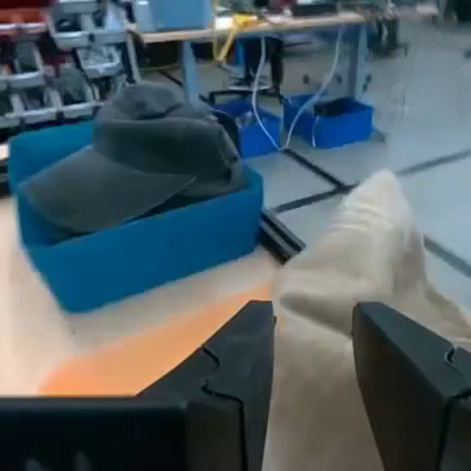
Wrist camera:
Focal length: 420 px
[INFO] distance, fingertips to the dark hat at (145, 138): 30.1 centimetres
